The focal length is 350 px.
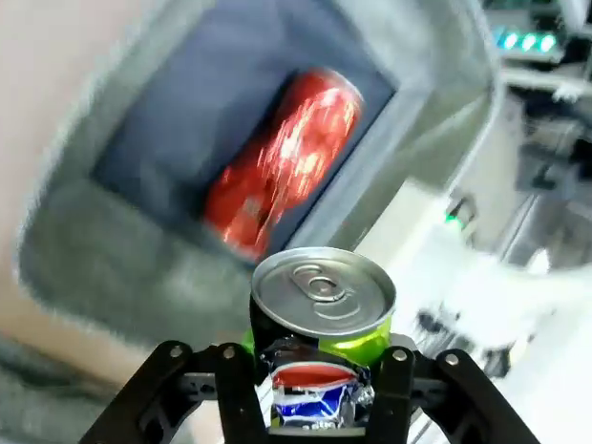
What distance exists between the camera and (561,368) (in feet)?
0.943

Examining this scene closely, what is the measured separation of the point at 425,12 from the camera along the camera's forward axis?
213 millimetres

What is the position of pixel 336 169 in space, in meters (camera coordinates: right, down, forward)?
(0.034, -0.045, 0.291)

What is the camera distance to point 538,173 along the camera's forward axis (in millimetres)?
1866

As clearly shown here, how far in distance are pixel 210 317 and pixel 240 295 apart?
36mm

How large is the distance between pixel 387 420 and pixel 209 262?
0.196m

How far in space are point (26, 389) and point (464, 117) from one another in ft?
1.321

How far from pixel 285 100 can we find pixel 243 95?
0.031 m

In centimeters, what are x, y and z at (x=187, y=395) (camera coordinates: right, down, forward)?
(-3.7, 5.9, 10.4)

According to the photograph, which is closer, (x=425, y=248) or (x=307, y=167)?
(x=307, y=167)

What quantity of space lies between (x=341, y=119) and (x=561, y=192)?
2280 mm

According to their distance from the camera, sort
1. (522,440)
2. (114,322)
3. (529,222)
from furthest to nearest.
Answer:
(529,222)
(114,322)
(522,440)

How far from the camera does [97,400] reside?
0.223m

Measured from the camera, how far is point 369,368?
10.8cm

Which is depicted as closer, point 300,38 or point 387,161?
point 300,38

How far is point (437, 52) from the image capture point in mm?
246

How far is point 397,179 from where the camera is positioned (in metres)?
0.280

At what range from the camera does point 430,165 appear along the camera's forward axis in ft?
0.861

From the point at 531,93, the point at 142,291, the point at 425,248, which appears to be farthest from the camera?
the point at 531,93

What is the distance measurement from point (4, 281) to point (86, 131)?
0.438ft

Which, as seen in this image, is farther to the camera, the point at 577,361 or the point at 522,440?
the point at 577,361

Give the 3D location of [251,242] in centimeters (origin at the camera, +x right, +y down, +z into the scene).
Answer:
(-2.9, 1.3, 22.1)

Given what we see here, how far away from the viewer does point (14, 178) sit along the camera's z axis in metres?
0.173
